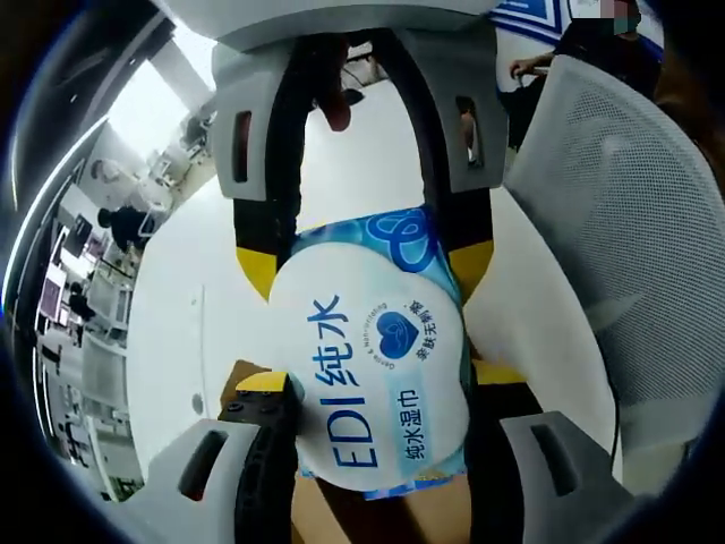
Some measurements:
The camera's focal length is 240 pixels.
farther object (the surface at (214, 302) | the surface at (525, 144)): surface at (214, 302)
depth at the surface at (487, 289) (inches): 9.6
the surface at (370, 160) observed depth (inches): 15.5
distance the surface at (525, 144) to the surface at (487, 289) (inches): 7.6
the surface at (303, 400) depth estimate (inches): 3.2
